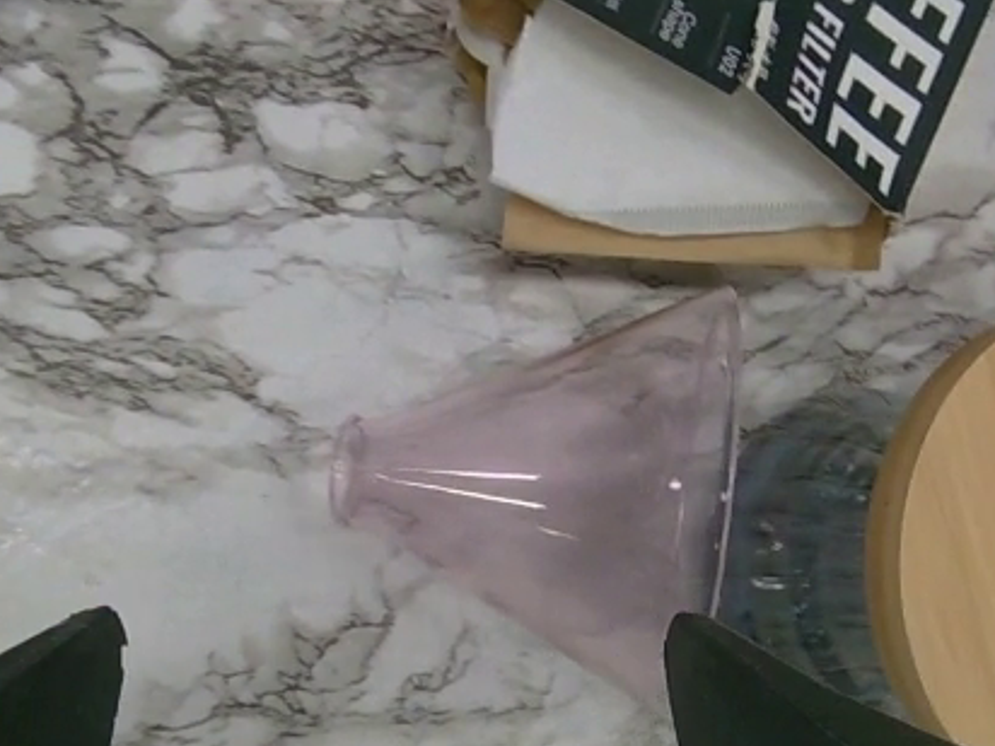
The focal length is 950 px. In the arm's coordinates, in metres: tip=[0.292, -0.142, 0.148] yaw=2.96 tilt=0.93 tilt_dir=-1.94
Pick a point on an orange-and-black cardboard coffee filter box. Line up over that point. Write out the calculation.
Orange-and-black cardboard coffee filter box: at (844, 20)
Spot straight below the gripper: (300, 594)
Offset right in the image ~ 0.143 m
Offset up in the image ~ 0.158 m
Image right, in the arm's axes = (cos(yaw), sin(yaw)) = (cos(2.96), sin(2.96)) = (-0.984, 0.181)
Image up, in the arm's axes = (-sin(yaw), cos(yaw)) = (-0.181, -0.984)
Move = offset right * image right + offset up * image up = 0.143 * (-0.984, 0.181) + 0.158 * (-0.181, -0.984) = (-0.169, -0.130) m
New position = tip + move = (0.292, -0.142) + (-0.169, -0.130) = (0.123, -0.272) m
Length of the move = sqrt((-0.169)**2 + (-0.130)**2) = 0.213 m
Already lined up (within 0.02 m)? 0.213 >= 0.02, so no
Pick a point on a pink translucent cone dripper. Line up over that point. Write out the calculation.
Pink translucent cone dripper: at (563, 484)
Spot straight below the gripper: (300, 594)
Offset right in the image ~ 0.082 m
Offset up in the image ~ 0.033 m
Image right, in the arm's axes = (cos(yaw), sin(yaw)) = (cos(2.96), sin(2.96)) = (-0.984, 0.181)
Image up, in the arm's axes = (-sin(yaw), cos(yaw)) = (-0.181, -0.984)
Move = offset right * image right + offset up * image up = 0.082 * (-0.984, 0.181) + 0.033 * (-0.181, -0.984) = (-0.087, -0.018) m
New position = tip + move = (0.292, -0.142) + (-0.087, -0.018) = (0.205, -0.160) m
Length of the move = sqrt((-0.087)**2 + (-0.018)**2) = 0.089 m
Already lined up (within 0.02 m)? 0.089 >= 0.02, so no
